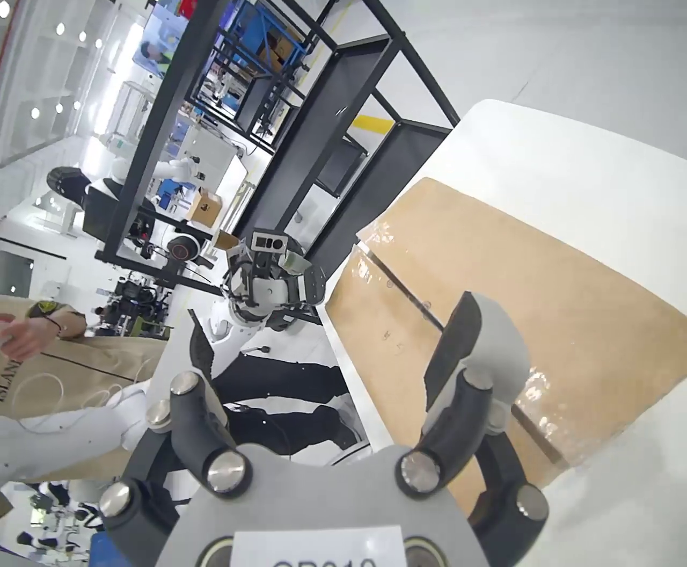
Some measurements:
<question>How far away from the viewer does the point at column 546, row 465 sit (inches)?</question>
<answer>Around 6.5 in.</answer>
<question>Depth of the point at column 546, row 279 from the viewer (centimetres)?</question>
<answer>Around 20.1 cm.</answer>
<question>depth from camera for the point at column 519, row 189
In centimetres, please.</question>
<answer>Around 40.0 cm.</answer>
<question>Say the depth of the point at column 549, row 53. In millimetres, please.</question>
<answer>Around 1010 mm.</answer>
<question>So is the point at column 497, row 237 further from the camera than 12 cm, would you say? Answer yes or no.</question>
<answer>Yes.</answer>
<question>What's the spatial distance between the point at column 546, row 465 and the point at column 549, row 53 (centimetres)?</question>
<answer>Around 166.2 cm.</answer>
